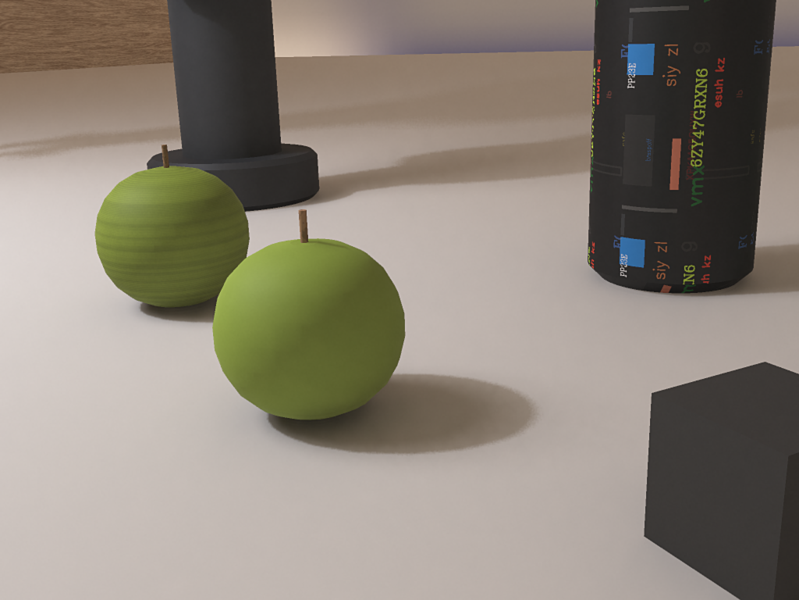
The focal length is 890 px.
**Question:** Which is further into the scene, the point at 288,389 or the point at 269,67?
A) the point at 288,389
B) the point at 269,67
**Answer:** B

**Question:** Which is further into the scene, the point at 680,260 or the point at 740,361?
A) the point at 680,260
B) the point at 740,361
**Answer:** A

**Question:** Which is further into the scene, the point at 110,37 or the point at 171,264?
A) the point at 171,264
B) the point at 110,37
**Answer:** B

